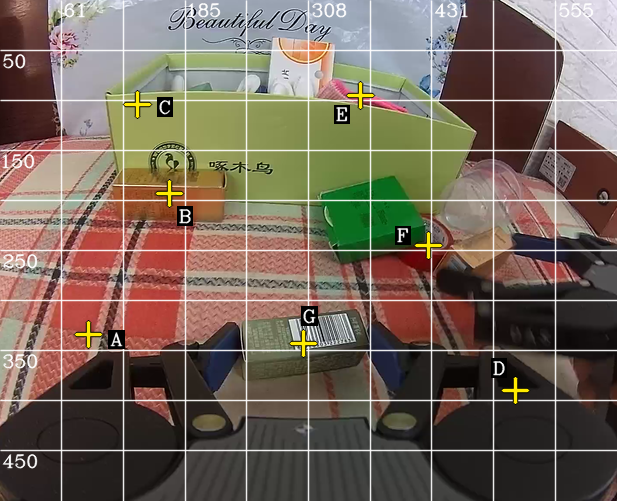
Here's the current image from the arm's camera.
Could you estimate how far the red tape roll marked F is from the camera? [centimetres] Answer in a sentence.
The distance between the camera and the red tape roll marked F comes out to 22.1 cm.
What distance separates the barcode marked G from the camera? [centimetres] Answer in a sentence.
Relative to the camera, the barcode marked G sits at a depth of 13.6 cm.
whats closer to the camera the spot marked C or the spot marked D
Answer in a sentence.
In the comparison between the spot marked C and the spot marked D, the closer to the camera is the spot marked D.
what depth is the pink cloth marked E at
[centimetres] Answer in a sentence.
Looking through the camera, the pink cloth marked E is about 19.9 cm away.
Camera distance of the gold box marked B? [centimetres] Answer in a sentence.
The camera sees the gold box marked B at a depth of 20.1 cm.
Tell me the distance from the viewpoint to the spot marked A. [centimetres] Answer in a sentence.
In camera coordinates, the spot marked A has a depth of 14.4 cm.
